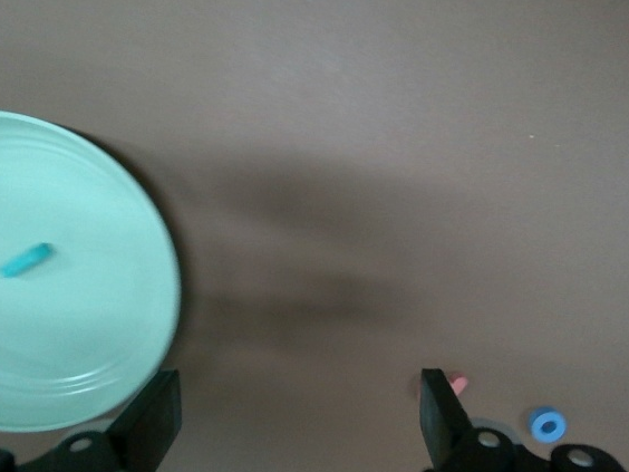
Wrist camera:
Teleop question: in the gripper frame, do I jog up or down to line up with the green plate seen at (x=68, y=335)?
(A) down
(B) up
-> (A) down
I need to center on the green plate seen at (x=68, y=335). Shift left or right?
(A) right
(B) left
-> (B) left
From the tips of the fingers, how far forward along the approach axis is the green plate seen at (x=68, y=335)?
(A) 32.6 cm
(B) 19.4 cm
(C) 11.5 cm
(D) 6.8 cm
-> (C) 11.5 cm
